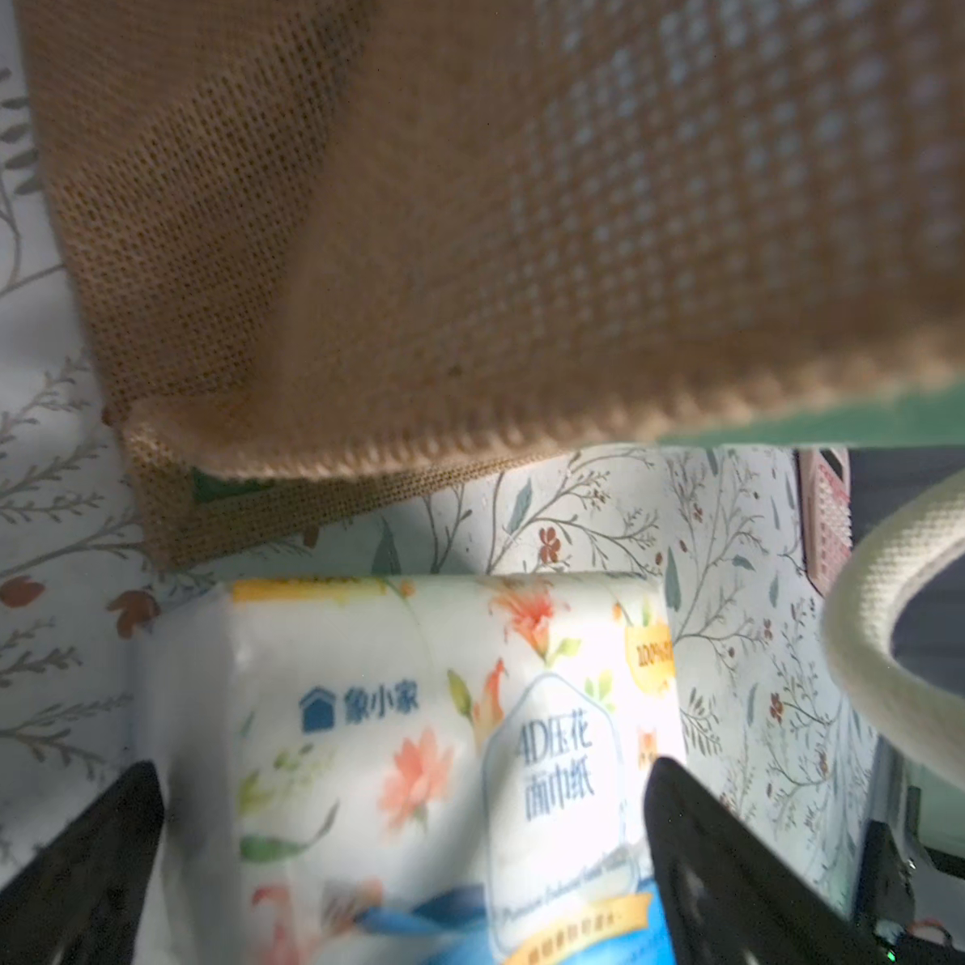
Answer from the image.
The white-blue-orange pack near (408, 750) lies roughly 0.9 centimetres from the fingertips.
